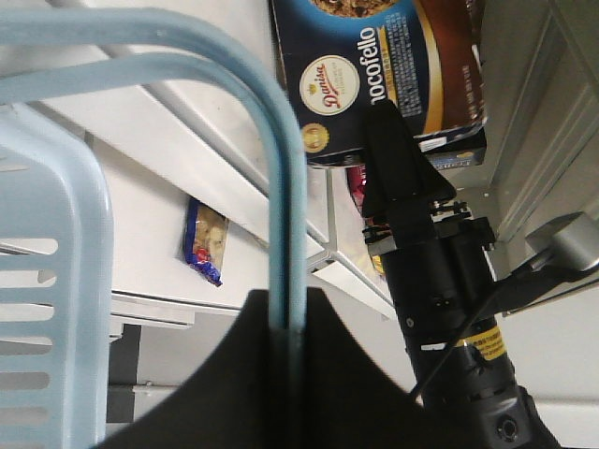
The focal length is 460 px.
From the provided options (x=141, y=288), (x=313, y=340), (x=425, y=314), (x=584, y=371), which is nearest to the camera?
(x=313, y=340)

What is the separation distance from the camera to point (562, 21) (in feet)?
1.45

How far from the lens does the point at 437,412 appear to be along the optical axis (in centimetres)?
28.4

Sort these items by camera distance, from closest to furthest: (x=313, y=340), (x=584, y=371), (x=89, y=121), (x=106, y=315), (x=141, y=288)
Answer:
(x=313, y=340) → (x=89, y=121) → (x=106, y=315) → (x=141, y=288) → (x=584, y=371)

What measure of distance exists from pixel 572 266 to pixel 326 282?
0.29 m

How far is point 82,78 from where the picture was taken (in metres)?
0.15

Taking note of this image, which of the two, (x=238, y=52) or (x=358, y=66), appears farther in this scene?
(x=358, y=66)

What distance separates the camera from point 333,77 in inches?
12.32

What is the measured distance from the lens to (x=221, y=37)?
9.8 centimetres

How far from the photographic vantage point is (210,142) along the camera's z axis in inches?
9.37

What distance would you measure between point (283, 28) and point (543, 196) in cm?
68.5

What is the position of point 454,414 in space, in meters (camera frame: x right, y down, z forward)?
(0.099, 0.125, 0.280)

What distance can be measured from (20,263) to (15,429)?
83mm

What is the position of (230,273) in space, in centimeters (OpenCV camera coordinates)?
(-12.7, 14.3, 98.4)

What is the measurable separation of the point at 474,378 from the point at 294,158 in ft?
0.78

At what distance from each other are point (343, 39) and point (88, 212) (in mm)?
197

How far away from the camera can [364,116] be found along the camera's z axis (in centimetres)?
30.6

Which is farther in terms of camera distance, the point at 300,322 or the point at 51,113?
the point at 51,113

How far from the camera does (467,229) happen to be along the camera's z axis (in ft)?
0.99

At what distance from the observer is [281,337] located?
9.6 cm

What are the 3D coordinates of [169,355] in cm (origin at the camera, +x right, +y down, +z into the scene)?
(-41.5, 51.4, 159.7)

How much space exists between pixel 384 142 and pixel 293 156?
0.688ft
